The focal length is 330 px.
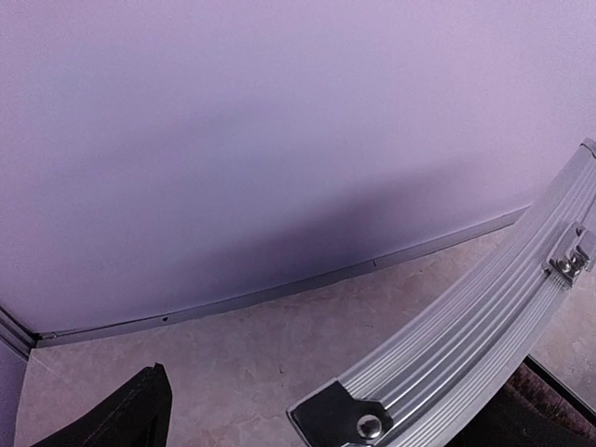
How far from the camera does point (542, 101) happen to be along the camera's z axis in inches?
12.71

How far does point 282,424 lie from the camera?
273 mm

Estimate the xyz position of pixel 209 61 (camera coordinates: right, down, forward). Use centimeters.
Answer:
(-7.0, -12.8, 23.1)

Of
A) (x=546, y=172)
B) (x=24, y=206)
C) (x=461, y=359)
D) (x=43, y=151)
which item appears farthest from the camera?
(x=546, y=172)

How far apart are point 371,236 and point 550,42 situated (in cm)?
34.2

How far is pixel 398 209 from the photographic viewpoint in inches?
15.04

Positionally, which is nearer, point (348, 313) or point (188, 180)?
point (188, 180)

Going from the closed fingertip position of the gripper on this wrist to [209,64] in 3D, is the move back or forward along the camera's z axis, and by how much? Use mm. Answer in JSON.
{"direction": "forward", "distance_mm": 139}

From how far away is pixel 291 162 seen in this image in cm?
30.9

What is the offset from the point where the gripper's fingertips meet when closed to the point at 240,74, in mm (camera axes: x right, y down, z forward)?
(-48, -172, 150)

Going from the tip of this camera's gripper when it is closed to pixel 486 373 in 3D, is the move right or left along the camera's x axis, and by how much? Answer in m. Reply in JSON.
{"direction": "right", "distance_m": 0.044}

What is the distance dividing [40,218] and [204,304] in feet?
0.760

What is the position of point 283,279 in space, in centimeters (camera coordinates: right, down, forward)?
(-2.0, 7.1, 41.4)

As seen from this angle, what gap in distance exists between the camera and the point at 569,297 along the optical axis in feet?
0.998

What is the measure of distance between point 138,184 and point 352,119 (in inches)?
8.27

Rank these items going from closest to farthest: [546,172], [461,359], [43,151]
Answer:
[461,359] → [43,151] → [546,172]

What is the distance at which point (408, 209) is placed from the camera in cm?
38.6

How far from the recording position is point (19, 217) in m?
0.262

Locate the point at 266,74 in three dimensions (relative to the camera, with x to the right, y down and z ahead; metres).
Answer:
(-0.026, -0.122, 0.249)

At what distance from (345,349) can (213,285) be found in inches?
6.97

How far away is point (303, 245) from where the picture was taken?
38.3 cm

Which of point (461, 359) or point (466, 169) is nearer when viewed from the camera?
point (461, 359)

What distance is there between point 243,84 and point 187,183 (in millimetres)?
107

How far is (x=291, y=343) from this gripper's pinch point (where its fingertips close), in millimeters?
258

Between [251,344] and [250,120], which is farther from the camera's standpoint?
[251,344]

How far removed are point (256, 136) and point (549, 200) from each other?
0.235m

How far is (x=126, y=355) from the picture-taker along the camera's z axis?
1.141 feet
